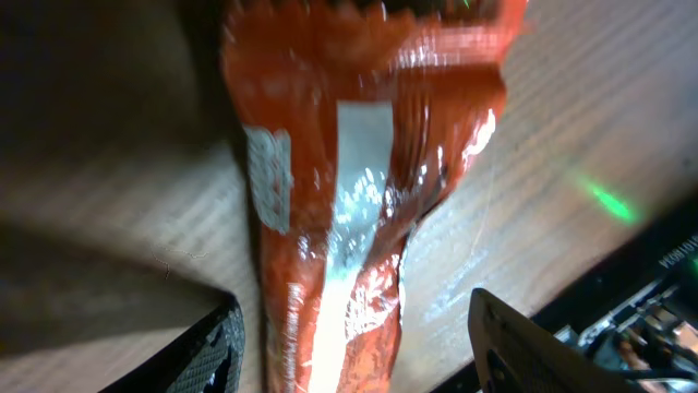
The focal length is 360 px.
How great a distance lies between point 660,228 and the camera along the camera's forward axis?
275 millimetres

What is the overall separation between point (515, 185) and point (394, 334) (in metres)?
0.069

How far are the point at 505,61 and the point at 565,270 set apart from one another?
7.89 inches

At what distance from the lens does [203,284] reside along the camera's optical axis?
0.088 metres

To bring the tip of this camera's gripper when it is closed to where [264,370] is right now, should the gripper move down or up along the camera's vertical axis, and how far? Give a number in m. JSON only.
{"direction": "down", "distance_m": 0.030}

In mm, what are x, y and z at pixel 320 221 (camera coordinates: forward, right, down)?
(65, -5, 5)

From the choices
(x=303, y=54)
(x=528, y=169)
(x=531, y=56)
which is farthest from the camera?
(x=528, y=169)

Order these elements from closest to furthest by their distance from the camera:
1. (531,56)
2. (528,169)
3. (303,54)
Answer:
(303,54)
(531,56)
(528,169)

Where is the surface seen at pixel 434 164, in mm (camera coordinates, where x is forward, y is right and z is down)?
(63, 16, -6)

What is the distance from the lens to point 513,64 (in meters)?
0.089

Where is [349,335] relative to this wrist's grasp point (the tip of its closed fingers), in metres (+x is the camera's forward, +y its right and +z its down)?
(0.001, 0.001, 0.003)

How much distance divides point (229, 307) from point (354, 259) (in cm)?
3.7

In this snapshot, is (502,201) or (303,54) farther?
(502,201)

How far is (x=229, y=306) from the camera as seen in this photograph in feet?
0.291

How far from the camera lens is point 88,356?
0.085 meters

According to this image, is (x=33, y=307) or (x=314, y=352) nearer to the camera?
(x=33, y=307)

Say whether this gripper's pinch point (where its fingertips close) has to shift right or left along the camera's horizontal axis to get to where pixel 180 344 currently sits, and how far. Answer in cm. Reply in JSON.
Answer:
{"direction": "left", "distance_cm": 3.3}

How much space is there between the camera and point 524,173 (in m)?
0.126

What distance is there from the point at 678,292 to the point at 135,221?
365mm

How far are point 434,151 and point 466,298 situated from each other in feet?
0.467

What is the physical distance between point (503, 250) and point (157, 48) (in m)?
0.156

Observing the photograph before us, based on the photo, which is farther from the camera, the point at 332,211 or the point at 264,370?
the point at 264,370

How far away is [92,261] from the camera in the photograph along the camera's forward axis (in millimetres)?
70

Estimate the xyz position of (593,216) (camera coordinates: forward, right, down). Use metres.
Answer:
(0.192, 0.136, 0.012)

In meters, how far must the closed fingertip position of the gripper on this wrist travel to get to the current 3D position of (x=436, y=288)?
0.074

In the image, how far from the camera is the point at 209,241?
0.264 ft

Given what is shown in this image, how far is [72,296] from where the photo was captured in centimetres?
7.3
